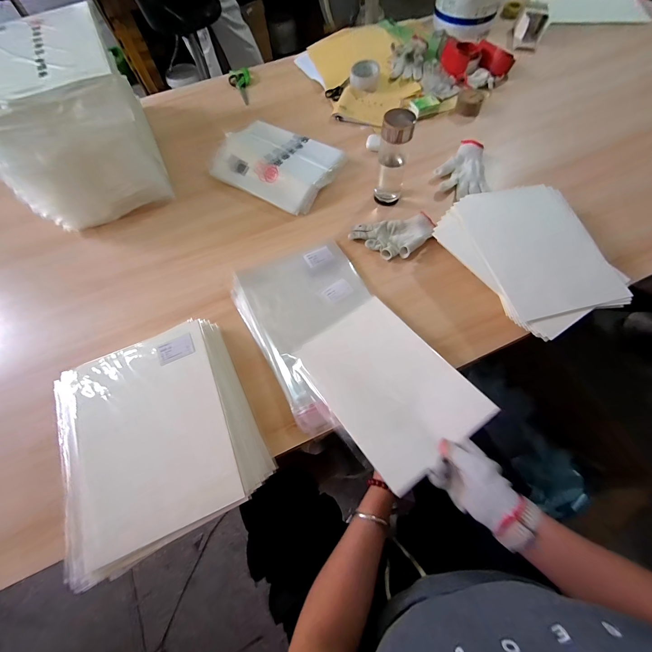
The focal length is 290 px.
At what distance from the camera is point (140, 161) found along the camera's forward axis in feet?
2.236

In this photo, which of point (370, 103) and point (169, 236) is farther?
point (370, 103)

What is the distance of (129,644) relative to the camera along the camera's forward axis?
1068mm

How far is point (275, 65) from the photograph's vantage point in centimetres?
98.4

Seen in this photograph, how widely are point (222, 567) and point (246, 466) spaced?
1079 millimetres

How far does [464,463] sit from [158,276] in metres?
0.723

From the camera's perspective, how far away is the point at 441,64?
0.910 meters

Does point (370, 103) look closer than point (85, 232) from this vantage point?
No

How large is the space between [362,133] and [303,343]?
0.657 m

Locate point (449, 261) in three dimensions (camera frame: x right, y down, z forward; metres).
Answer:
(0.266, -0.139, 0.622)

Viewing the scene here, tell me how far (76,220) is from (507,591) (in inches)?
39.51

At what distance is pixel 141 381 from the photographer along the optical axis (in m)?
0.479

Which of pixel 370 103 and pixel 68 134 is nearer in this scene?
pixel 68 134

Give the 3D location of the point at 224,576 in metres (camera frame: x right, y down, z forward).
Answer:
(-0.398, 0.983, 1.131)

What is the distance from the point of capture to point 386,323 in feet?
1.845

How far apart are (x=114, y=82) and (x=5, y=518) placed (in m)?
0.797

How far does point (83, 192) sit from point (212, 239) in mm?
295

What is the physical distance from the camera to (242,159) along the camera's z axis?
771mm

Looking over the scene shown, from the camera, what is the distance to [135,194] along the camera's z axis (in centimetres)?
72.5

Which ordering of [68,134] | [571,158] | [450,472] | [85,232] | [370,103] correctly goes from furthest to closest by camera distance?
[571,158]
[370,103]
[85,232]
[68,134]
[450,472]

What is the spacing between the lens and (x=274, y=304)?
597 mm

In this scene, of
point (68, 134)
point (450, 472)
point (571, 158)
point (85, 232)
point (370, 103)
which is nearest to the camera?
point (450, 472)

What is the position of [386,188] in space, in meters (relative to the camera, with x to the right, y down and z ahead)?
(0.141, -0.321, 0.671)
